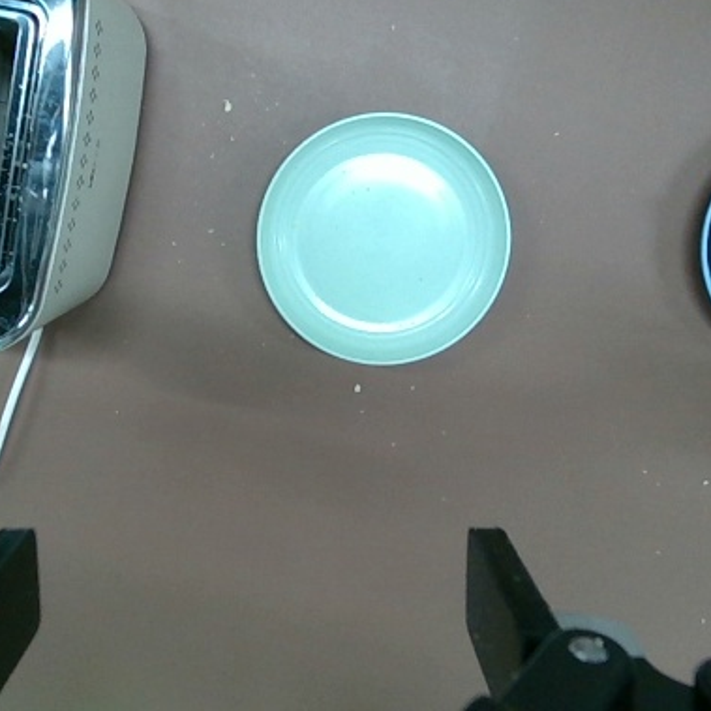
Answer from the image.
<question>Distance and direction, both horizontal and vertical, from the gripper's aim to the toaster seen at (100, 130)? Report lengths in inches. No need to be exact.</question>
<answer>left by 5 inches; up by 5 inches</answer>
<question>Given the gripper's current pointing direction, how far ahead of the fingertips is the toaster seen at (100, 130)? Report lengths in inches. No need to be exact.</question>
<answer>12 inches</answer>
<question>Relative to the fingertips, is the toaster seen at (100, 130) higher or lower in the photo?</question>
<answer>higher</answer>
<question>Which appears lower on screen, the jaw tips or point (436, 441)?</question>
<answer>the jaw tips</answer>
